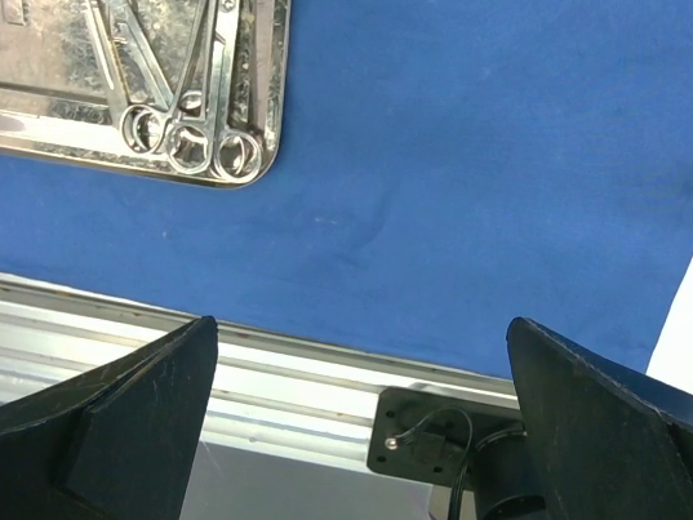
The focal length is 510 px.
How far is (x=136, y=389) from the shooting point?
0.10 metres

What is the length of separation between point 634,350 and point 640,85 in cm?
15.4

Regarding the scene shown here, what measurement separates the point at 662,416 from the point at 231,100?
0.26 meters

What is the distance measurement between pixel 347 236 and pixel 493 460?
0.545ft

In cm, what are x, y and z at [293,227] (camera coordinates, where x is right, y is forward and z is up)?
(-3.1, 30.5, 1.9)

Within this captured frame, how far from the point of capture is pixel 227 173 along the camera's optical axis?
0.29m

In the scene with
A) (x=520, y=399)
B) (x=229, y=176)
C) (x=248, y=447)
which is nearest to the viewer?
(x=520, y=399)

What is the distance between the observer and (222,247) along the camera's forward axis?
1.040 feet

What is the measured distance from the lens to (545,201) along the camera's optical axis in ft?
0.91

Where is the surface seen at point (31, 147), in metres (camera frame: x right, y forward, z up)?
(-0.187, 0.307, 0.067)

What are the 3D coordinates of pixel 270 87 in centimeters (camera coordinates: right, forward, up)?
(-4.0, 27.2, 9.2)

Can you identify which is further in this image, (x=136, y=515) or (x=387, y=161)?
(x=387, y=161)

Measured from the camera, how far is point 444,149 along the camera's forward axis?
0.27m

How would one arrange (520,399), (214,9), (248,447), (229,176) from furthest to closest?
(248,447)
(229,176)
(214,9)
(520,399)

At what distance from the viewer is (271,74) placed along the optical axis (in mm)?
270

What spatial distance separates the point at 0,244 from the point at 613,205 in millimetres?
380

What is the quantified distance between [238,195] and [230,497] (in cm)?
24.6

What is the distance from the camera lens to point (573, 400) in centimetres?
10.0

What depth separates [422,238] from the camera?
29.6 cm

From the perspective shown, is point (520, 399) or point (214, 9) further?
point (214, 9)

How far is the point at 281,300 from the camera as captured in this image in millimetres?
325

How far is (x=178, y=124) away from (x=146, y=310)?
130 millimetres

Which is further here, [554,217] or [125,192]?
[125,192]
